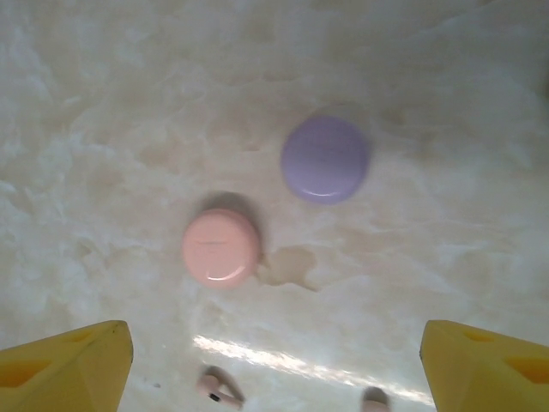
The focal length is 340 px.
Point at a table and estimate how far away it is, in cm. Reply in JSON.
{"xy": [94, 120], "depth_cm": 23.6}
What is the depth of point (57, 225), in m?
0.248
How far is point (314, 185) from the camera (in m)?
0.186
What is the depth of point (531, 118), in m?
0.178
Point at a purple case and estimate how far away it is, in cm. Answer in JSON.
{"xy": [325, 160], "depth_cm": 18.4}
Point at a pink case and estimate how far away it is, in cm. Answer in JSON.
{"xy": [221, 247], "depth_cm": 19.8}
